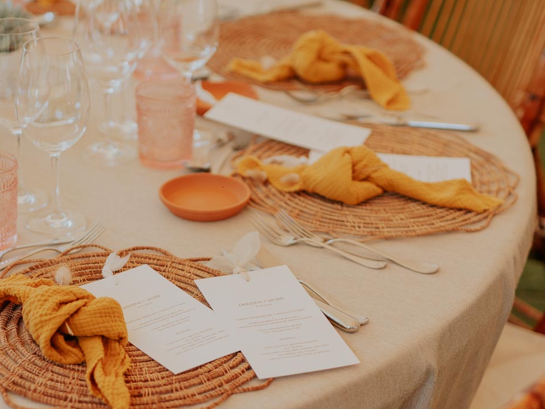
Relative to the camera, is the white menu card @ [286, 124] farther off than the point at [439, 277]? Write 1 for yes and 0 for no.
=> 1
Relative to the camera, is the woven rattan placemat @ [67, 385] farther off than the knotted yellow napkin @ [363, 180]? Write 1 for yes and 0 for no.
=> 0
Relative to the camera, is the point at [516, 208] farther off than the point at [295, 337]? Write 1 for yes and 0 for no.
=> 1
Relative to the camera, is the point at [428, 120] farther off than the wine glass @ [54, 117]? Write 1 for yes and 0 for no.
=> 1
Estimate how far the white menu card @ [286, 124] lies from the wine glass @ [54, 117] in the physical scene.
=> 39cm
